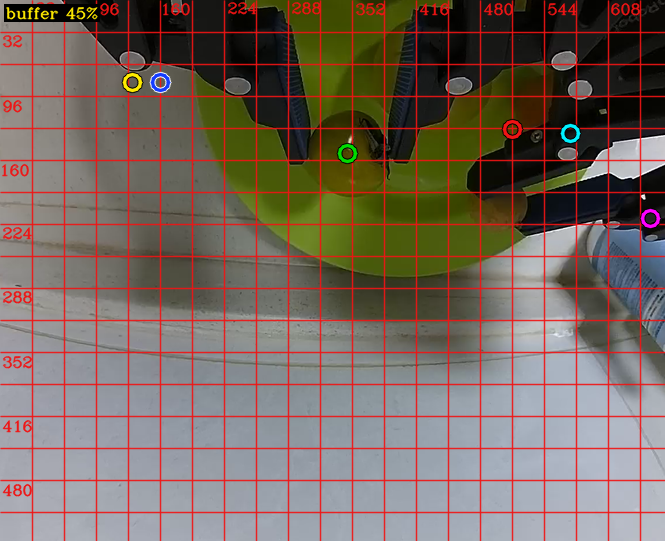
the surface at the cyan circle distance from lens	0.080 m
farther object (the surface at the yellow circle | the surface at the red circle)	the surface at the red circle
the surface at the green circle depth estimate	0.106 m
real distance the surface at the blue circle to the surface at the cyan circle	0.172 m
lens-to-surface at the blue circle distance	0.141 m
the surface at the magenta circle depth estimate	0.101 m
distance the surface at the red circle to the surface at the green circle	0.120 m
